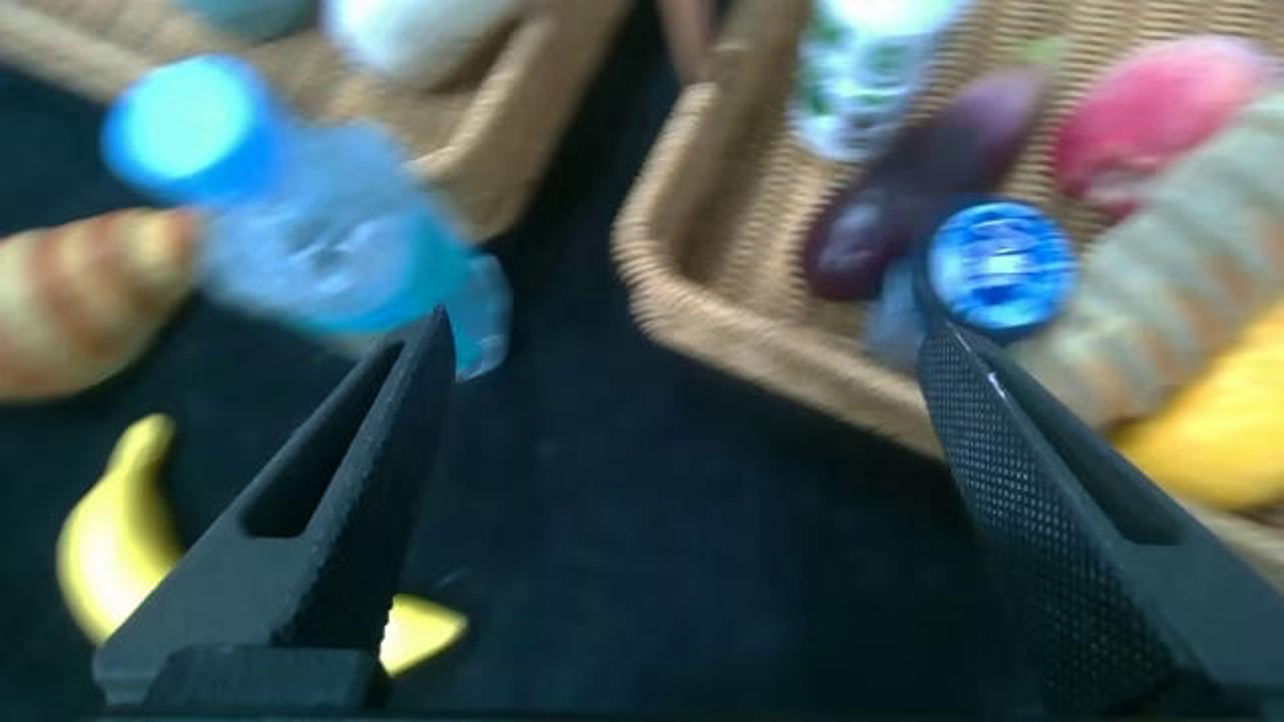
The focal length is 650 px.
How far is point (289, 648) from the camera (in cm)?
6.8
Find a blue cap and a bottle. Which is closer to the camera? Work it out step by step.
Blue cap: at (193, 131), depth ~ 15.0 cm
Bottle: at (336, 253), depth ~ 18.8 cm
Depths: 15.0 < 18.8
Closer: blue cap
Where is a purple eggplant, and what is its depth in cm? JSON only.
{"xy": [951, 157], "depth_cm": 25.7}
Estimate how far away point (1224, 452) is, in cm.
22.1
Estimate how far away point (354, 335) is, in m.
0.23
